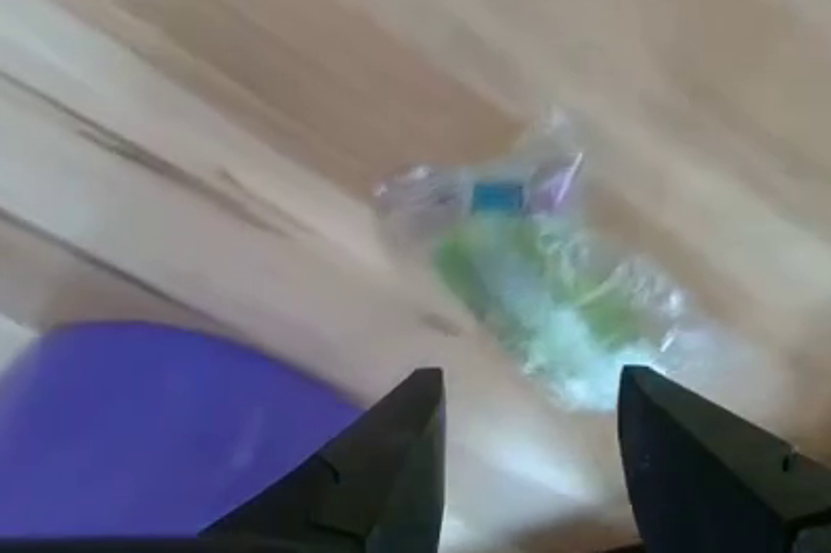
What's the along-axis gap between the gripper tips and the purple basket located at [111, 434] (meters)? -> ~0.024 m
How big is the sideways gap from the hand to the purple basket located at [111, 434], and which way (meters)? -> 0.086 m to the left
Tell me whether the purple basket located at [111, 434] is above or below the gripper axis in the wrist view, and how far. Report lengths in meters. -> 0.023 m down
